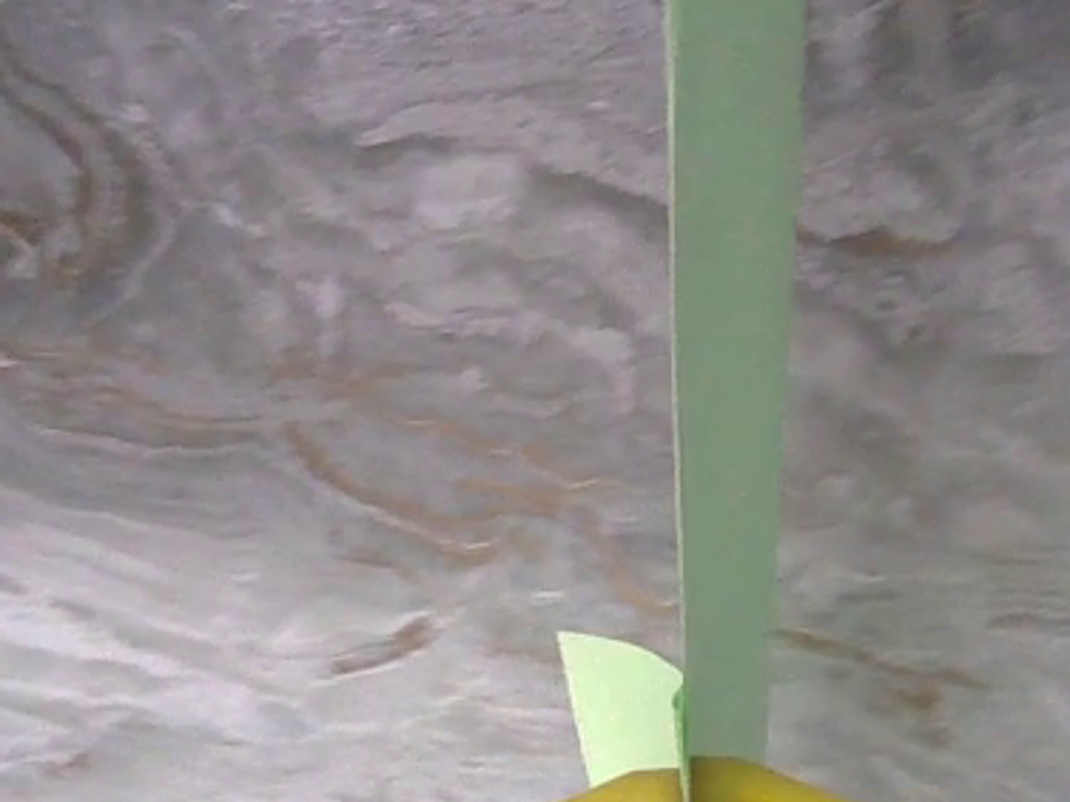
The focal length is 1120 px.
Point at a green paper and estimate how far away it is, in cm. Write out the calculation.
Position in the image: (624, 686)
Endpoints: (572, 711), (678, 690)
Size in the image = sqrt((678 - 572)^2 + (711 - 690)^2) = 108 px
Actual size ≈ 2.0 cm
Distance from the camera = focal length * actual size / size in the image = 1120 * 2.0 / 108 = 20.7 cm
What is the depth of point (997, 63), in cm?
19.7
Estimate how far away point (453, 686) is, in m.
0.216
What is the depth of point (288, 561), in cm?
22.7
